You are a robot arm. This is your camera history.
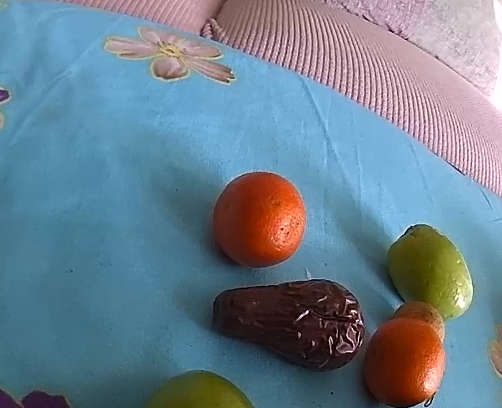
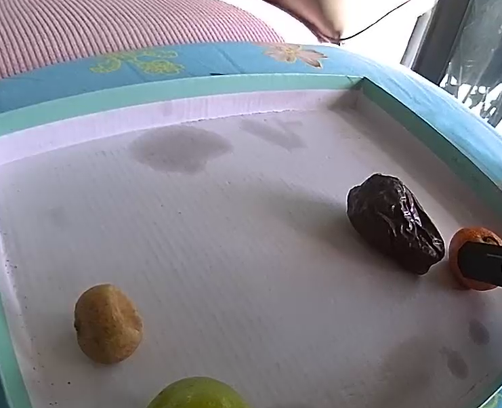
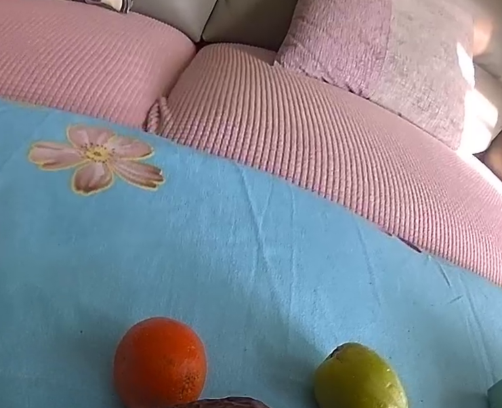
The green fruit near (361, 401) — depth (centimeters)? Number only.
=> 16.4
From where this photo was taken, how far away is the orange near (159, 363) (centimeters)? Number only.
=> 13.5
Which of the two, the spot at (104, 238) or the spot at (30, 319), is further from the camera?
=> spot at (104, 238)
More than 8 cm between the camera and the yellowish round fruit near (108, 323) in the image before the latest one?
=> yes
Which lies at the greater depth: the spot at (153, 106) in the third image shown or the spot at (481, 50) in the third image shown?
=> spot at (481, 50) in the third image shown
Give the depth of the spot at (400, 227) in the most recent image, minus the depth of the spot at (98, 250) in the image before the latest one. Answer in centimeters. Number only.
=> 23.8
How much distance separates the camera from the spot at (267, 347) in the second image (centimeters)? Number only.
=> 15.4
